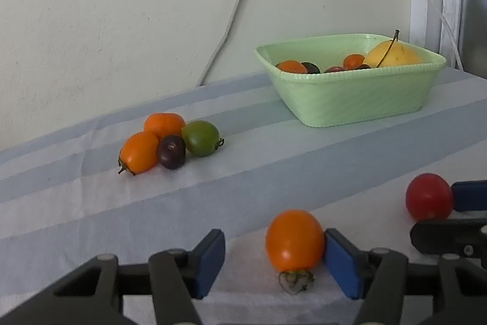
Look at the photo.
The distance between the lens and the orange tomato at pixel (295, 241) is 0.136m.
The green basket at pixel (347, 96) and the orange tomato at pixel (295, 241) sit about 0.157m from each other.
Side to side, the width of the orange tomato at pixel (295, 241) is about 0.026m.
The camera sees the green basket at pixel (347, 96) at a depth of 0.255m.
